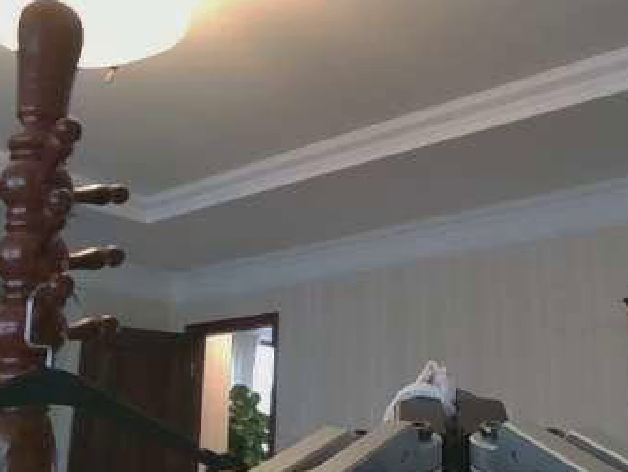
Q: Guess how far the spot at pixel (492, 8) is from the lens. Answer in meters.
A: About 2.434 m.
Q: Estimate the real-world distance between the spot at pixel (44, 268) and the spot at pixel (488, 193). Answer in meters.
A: About 3.112 m.
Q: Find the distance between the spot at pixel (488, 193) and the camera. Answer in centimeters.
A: About 379.5 cm.
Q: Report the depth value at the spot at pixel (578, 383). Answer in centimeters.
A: About 351.1 cm.
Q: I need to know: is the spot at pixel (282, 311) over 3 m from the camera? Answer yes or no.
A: Yes.
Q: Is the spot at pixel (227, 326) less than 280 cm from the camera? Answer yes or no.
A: No.
